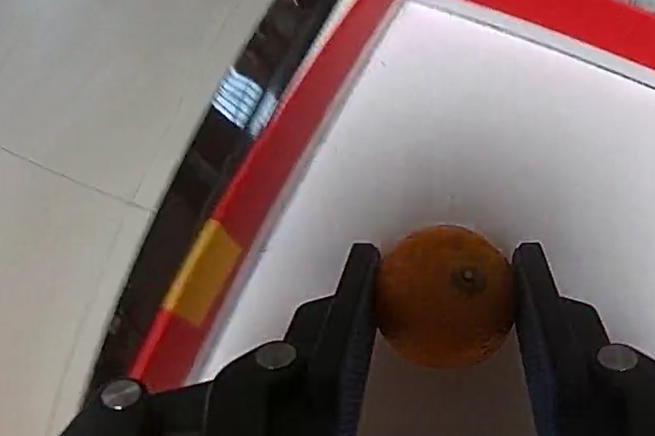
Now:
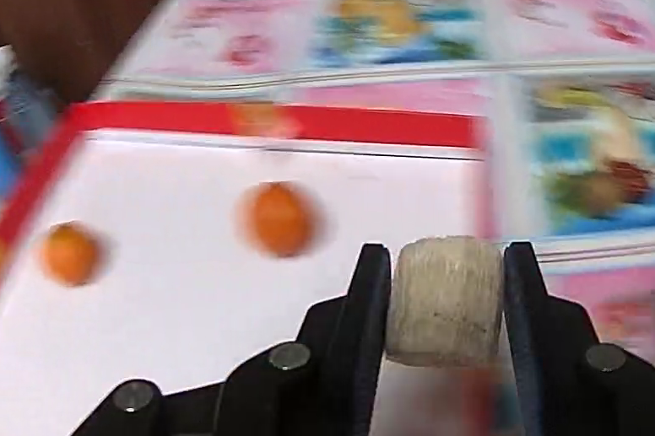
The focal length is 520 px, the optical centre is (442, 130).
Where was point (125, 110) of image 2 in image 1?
out of view
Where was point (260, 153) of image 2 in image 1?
out of view
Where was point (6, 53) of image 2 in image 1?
out of view
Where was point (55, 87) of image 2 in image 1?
out of view
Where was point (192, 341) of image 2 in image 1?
out of view
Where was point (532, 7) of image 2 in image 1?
out of view
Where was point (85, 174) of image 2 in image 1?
[405, 75]
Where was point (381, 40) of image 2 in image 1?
out of view
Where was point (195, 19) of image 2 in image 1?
out of view
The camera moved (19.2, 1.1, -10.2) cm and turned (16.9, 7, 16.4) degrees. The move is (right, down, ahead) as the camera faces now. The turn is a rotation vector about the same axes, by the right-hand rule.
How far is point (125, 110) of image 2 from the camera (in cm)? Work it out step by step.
Match in image 1: out of view, so can't triangulate
Estimated depth ≈ 28.1 cm
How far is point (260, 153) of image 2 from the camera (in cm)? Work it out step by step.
Match in image 1: out of view, so can't triangulate
Estimated depth ≈ 28.3 cm
